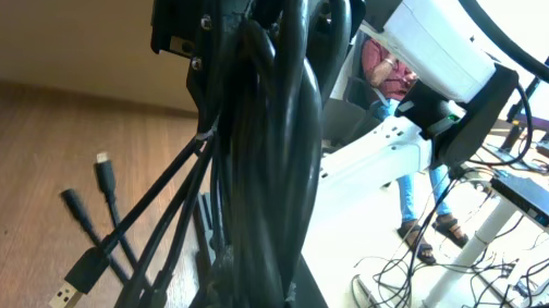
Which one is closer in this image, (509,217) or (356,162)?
(356,162)

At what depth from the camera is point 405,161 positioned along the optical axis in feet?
1.37

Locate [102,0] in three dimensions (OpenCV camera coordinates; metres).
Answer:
(-0.362, -0.324, 0.721)

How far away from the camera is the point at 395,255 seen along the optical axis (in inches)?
82.60

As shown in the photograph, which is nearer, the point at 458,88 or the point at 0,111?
the point at 458,88

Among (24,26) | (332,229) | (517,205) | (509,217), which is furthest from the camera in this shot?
(332,229)

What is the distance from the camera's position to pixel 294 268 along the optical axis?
0.08 m

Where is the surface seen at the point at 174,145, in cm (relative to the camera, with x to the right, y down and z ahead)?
(-21.4, -1.9, 75.6)

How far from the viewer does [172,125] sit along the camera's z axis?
824 mm

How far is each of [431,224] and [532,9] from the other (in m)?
1.67

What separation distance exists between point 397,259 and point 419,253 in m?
0.16

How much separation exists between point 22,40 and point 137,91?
0.832ft

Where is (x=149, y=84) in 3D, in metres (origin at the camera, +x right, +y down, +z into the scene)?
(-0.304, -0.170, 0.848)

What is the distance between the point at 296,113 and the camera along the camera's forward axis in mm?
87

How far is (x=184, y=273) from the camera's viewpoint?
49.4cm

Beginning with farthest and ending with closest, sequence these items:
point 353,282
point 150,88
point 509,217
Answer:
point 353,282 → point 509,217 → point 150,88

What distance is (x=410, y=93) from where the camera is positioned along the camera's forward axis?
0.45 metres

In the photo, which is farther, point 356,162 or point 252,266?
point 356,162

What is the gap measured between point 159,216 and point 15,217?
0.19 metres

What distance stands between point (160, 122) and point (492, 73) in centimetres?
66.4

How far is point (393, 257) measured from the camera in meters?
2.07

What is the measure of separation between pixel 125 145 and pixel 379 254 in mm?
1742

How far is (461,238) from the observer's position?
2271mm
